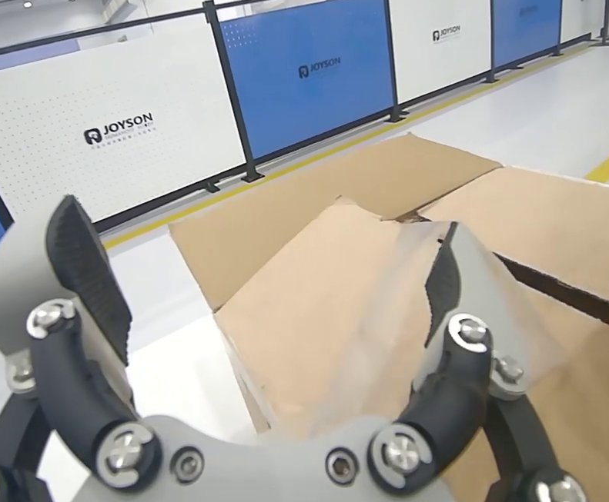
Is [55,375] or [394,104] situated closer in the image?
[55,375]

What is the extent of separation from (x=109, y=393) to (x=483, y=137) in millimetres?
2704

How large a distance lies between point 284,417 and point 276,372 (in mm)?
25

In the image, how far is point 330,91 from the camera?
267.7cm

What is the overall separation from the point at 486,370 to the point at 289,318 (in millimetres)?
150

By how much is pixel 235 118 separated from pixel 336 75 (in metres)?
0.855

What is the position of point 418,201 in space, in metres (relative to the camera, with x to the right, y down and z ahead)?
(0.093, -0.041, 0.309)

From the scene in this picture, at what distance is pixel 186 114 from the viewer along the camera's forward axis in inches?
85.16

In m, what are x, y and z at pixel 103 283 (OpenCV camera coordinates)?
(-0.062, 0.011, 0.110)

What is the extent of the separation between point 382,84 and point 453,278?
3.116 m

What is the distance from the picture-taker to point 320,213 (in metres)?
0.309

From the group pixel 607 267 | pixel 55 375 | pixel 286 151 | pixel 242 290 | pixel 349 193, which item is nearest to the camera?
pixel 55 375

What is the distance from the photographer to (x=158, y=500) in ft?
0.185

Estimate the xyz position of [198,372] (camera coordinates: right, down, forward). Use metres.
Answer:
(-0.118, 0.136, 0.416)

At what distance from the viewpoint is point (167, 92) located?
2041 millimetres

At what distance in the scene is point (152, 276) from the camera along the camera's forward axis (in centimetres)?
171.5

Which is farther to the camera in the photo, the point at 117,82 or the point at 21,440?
the point at 117,82

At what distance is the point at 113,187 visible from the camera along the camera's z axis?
2.080 meters

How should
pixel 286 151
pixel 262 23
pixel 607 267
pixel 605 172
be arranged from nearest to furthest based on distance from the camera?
1. pixel 607 267
2. pixel 605 172
3. pixel 262 23
4. pixel 286 151

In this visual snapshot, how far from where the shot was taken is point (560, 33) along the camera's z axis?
3636 mm

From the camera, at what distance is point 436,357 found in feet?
0.296

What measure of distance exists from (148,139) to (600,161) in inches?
96.40

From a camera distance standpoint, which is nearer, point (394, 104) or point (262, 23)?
point (262, 23)
